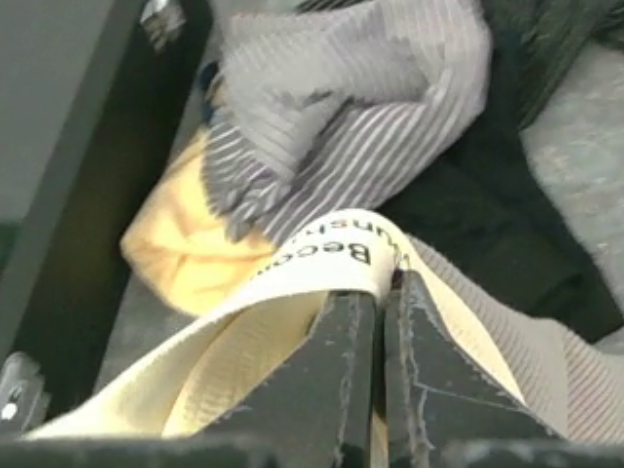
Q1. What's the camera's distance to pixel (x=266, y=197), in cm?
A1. 43.3 cm

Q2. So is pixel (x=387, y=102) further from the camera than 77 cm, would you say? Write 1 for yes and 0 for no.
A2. 0

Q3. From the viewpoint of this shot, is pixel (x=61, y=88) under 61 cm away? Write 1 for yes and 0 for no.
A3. 1

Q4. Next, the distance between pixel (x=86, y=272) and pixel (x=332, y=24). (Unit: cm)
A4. 18.9 cm

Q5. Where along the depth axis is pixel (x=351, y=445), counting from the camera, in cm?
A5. 7.6 cm

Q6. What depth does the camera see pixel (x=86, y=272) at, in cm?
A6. 43.9 cm

